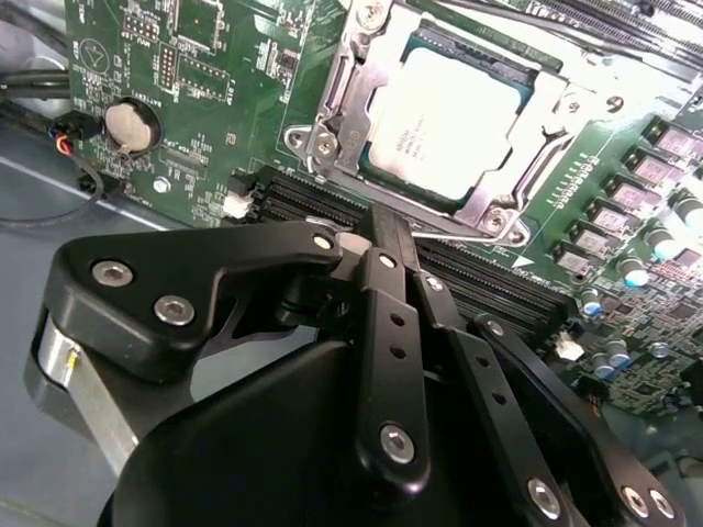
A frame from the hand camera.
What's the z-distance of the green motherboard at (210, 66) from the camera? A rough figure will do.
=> 160 millimeters
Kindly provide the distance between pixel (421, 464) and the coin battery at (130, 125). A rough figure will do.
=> 172 millimeters
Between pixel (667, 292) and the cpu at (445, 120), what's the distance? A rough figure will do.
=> 115 millimeters
